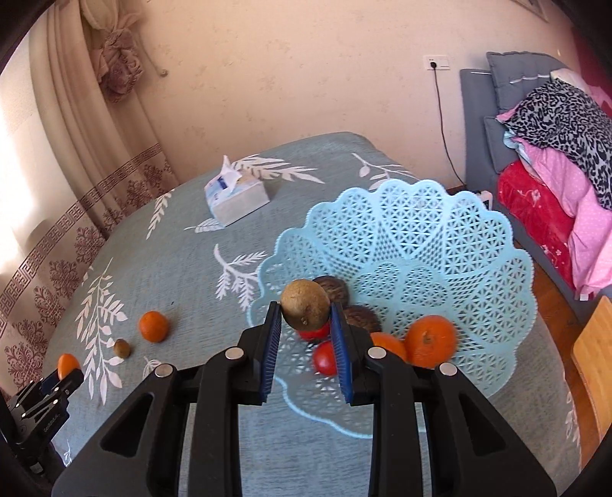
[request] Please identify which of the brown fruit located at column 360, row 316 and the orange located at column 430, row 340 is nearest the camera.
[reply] the orange
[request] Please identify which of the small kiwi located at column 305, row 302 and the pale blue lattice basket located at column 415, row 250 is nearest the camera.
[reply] the small kiwi
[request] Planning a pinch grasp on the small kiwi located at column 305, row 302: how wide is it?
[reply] 2.6cm
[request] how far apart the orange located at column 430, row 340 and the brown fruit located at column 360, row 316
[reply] 5.8cm
